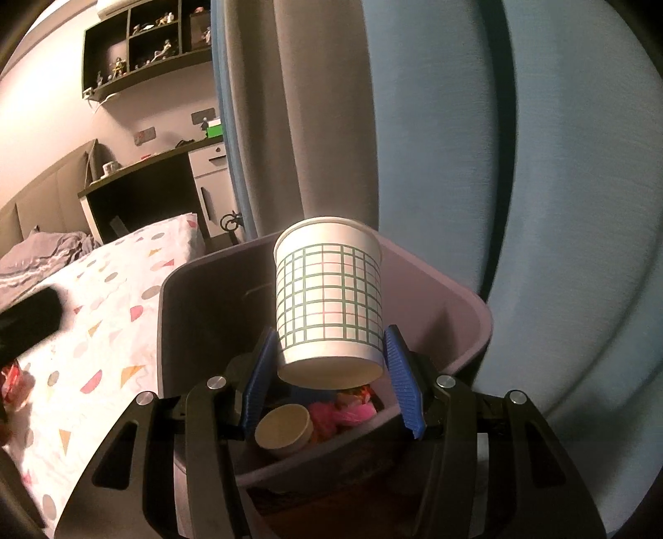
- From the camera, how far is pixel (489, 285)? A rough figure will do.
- around 18 cm
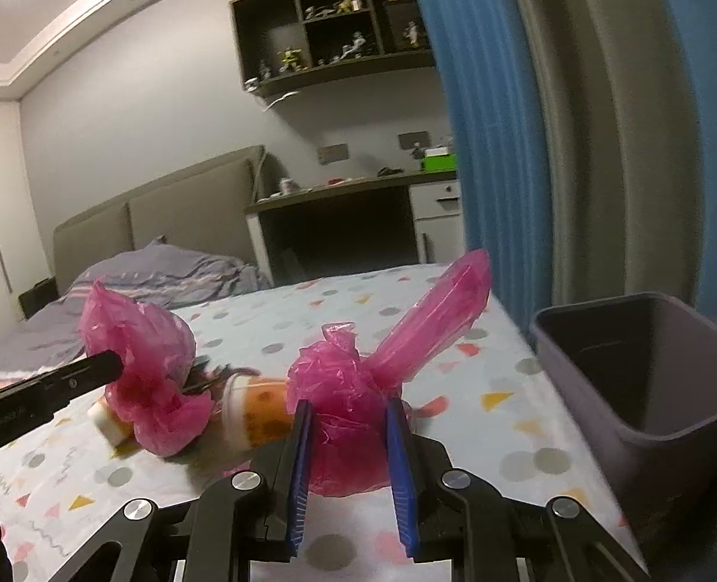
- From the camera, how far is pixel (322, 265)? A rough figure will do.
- around 189 cm
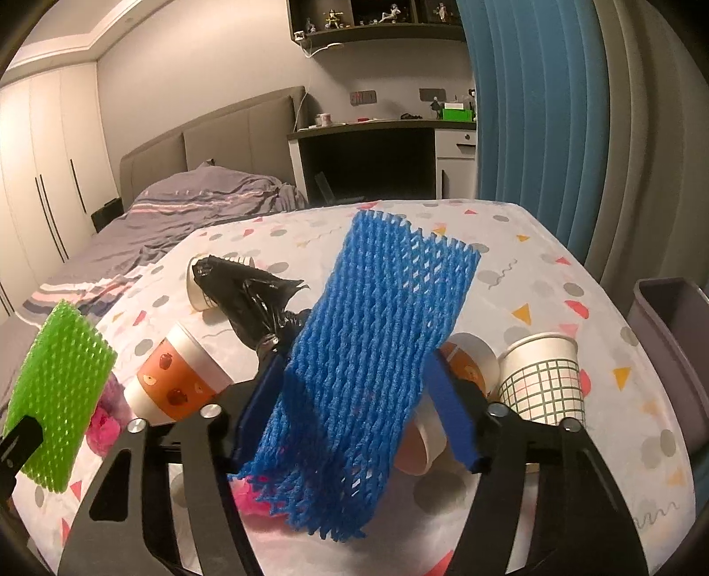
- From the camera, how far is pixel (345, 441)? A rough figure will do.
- around 11 cm
